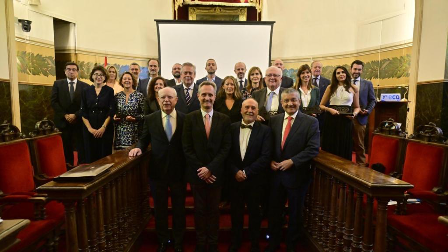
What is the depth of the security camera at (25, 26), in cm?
520.7
